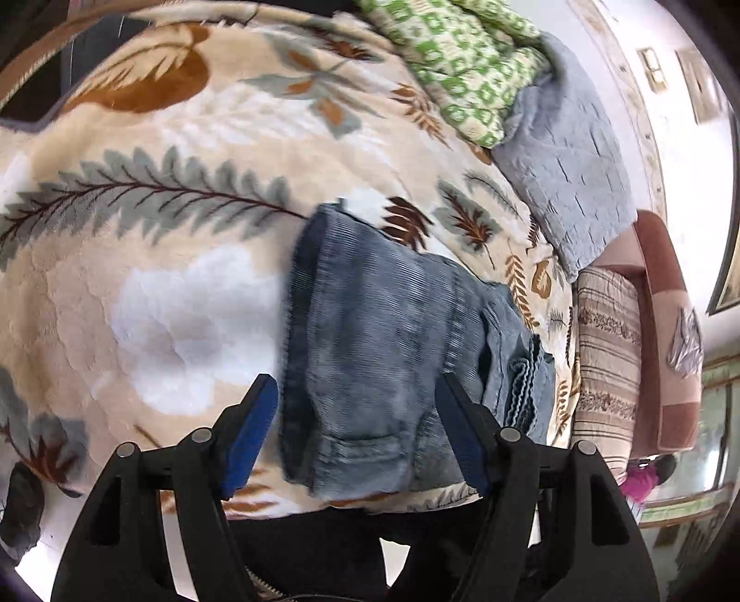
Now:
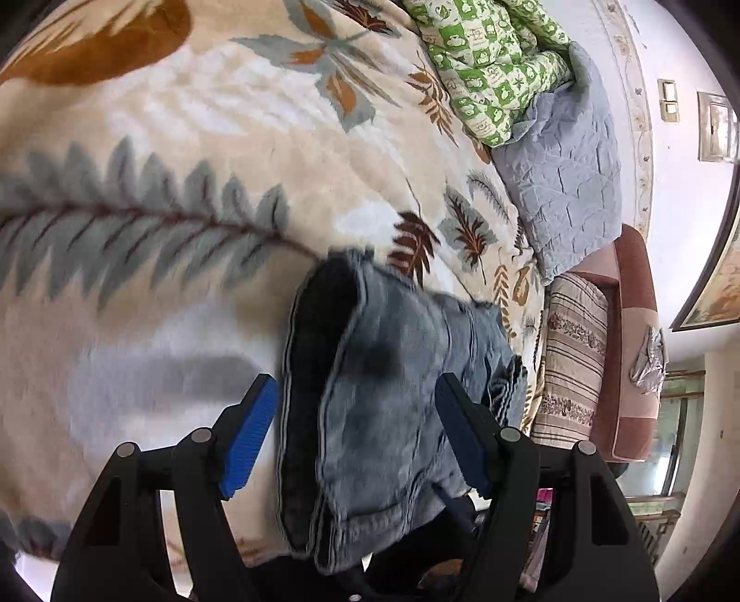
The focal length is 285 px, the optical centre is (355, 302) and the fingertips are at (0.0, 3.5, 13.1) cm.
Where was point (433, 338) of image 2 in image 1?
[406, 269]
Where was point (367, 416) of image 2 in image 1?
[354, 338]
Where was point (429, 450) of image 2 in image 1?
[427, 388]
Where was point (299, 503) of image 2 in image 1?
[298, 428]
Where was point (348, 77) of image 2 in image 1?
[335, 99]
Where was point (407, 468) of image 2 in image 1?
[401, 399]
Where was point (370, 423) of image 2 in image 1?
[357, 346]
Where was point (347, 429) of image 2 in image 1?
[335, 347]
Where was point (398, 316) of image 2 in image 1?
[369, 246]
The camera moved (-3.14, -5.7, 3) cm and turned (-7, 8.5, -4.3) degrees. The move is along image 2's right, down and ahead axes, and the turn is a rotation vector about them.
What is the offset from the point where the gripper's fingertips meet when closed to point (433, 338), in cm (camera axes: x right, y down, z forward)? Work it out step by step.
Same point in image 1: (406, 269)
Lens distortion: small
Corrected for the turn = (406, 269) rotated by (7, -8.5, 4.3) degrees = (367, 236)
Disparity in y = 236 - 338 = -102 px
Pixels from centre = 236 - 302 = -66 px
Depth = (focal length · move down - pixels from centre · move ahead) / disparity = (285 · (-5.7) - (-66) · 3) / (-102) = (-1624.5 - (-198)) / (-102) = -1426.5 / (-102) = 14.0 cm
Right of the camera = (x - centre x) · depth / focal length = (433 - 355) · 14.0 / 285 = 3.8 cm
Down from the camera = (y - centre y) · depth / focal length = (338 - 302) · 14.0 / 285 = 1.8 cm
Offset = (right, down, depth) - fingertips = (3.8, 1.8, 14.0) - (0.0, 3.5, 13.1) = (3.8, -1.7, 0.9) cm
Is that point where the fingertips would close? maybe
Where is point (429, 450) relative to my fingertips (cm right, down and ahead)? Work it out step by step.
Same point in image 1: (427, 388)
Lens distortion: too large to triangulate
Depth by eye ≈ 16.2 cm
Right of the camera ≈ 4.8 cm
Down from the camera ≈ 9.6 cm
Offset = (right, down, depth) - fingertips = (4.8, 9.6, 16.2) - (0.0, 3.5, 13.1) = (4.8, 6.1, 3.1) cm
Is that point where the fingertips would close? no
